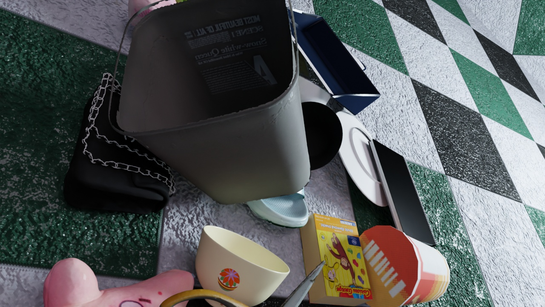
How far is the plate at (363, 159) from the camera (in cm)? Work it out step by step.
Opposite edges: (348, 113), (369, 200)
Physical span ≈ 17.8 cm
Apparent span = √((369 − 348)² + (200 − 113)²) = 89 px
Focal length ≈ 390 px
Distance from the camera = focal length × physical span ÷ apparent span = 390 × 17.8 ÷ 89 = 78.0 cm
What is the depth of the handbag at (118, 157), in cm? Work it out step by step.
Opposite edges: (109, 73), (109, 211)
Physical span ≈ 17.1 cm
Apparent span = 211 − 73 = 138 px
Distance from the camera = focal length × physical span ÷ apparent span = 390 × 17.1 ÷ 138 = 48.3 cm
